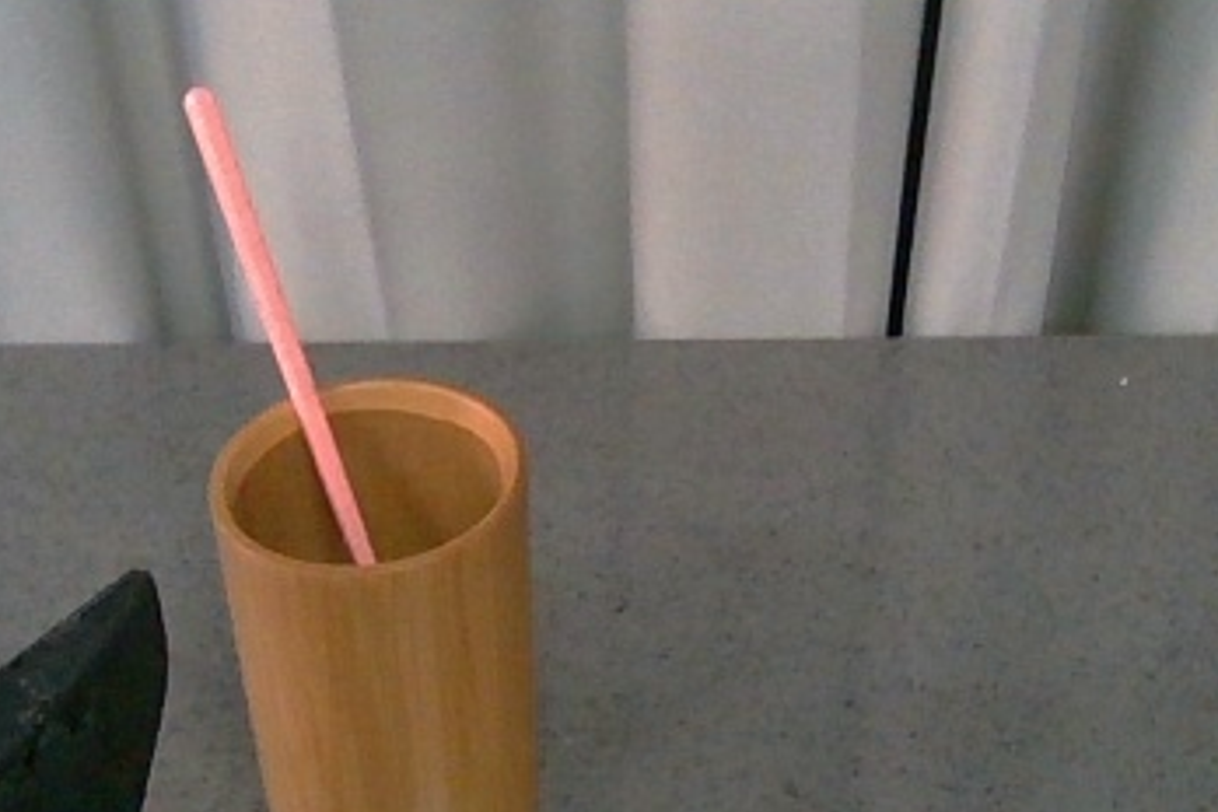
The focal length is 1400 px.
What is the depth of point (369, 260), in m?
0.63
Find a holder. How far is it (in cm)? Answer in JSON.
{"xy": [383, 649], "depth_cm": 33.8}
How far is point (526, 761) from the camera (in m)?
0.40
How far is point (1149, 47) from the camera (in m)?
0.61
